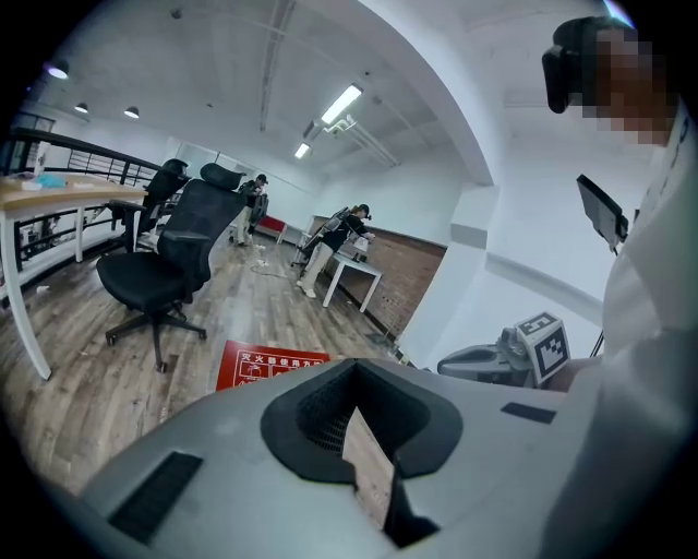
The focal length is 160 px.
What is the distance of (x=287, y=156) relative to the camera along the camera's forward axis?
4740mm

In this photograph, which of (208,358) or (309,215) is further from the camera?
(309,215)

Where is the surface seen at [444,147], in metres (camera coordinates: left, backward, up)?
(-1.461, -2.038, 2.113)

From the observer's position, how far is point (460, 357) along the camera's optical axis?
0.783ft

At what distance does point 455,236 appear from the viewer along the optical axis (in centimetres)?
161.5

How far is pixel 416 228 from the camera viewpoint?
220.5 centimetres

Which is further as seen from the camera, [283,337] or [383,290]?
[383,290]

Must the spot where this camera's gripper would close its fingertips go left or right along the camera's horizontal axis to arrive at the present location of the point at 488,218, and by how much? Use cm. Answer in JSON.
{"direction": "right", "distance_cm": 126.2}

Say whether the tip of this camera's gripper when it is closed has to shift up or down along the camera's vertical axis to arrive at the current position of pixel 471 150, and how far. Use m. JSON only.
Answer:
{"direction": "up", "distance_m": 1.154}

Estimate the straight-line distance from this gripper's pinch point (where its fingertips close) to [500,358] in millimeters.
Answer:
236

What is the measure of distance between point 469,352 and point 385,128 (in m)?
3.610

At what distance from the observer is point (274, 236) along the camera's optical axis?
5518 mm

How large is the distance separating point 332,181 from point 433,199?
4.355 meters

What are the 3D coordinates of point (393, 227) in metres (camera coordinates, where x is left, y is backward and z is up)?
(-0.643, -2.565, 0.836)

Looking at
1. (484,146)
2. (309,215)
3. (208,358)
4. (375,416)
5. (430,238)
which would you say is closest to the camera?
(375,416)

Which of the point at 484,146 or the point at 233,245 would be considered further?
the point at 233,245

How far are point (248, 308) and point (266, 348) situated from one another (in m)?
1.253

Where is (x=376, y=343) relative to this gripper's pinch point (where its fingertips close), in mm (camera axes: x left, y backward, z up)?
(-283, -1857, -744)

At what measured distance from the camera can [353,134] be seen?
7.823 ft

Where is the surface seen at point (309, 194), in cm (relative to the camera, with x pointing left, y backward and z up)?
(162.9, -560.7, 312.0)

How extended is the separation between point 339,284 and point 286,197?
4.111m

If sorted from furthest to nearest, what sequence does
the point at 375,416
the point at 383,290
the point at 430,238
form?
1. the point at 383,290
2. the point at 430,238
3. the point at 375,416

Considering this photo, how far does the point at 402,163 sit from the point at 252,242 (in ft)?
12.787

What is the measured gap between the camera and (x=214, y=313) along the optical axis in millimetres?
1137

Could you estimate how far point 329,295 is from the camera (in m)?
2.334

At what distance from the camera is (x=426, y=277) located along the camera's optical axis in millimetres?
2040

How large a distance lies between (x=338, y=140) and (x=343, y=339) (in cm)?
437.4
